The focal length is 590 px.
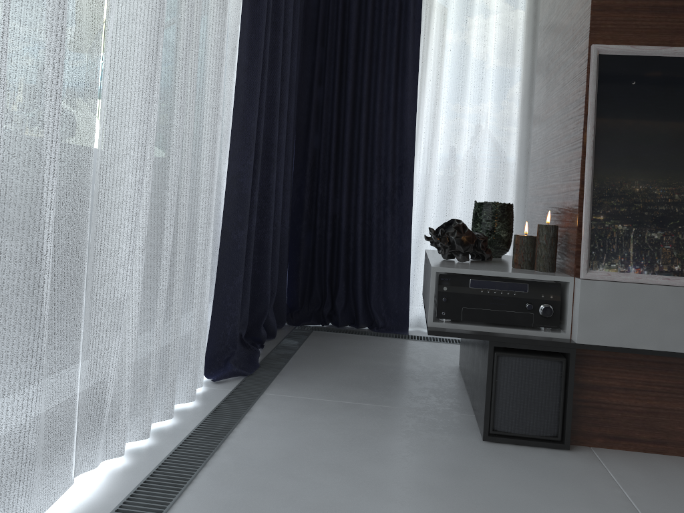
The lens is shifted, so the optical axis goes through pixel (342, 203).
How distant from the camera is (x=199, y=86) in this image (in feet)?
6.20

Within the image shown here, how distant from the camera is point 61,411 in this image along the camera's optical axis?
3.99 feet

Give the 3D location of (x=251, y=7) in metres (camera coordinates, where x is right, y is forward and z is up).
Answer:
(-0.36, 2.32, 0.77)

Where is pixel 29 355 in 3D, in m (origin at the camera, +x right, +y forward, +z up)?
(-0.57, 1.07, -0.28)

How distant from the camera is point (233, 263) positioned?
2267 millimetres

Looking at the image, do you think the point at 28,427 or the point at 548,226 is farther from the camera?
the point at 548,226

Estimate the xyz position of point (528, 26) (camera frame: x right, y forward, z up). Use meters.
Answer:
(1.04, 3.29, 0.99)

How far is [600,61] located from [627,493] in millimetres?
1194

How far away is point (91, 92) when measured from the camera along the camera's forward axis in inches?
48.9

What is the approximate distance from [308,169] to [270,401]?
5.11 feet

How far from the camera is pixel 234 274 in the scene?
2.28 m

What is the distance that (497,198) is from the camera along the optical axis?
3.25 meters

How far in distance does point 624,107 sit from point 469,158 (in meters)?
1.56

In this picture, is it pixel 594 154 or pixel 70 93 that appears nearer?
pixel 70 93

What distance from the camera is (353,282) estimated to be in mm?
3302

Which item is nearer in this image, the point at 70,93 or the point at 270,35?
the point at 70,93

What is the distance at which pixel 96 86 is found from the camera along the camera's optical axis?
1.26m

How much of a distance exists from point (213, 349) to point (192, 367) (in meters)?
0.31

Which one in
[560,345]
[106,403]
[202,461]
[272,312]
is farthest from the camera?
[272,312]

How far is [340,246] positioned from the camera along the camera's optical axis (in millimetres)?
3245

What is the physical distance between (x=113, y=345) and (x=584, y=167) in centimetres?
140

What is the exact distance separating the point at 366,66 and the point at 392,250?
1.02m

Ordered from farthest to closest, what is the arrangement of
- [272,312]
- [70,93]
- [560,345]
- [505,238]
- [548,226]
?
[272,312] → [505,238] → [548,226] → [560,345] → [70,93]
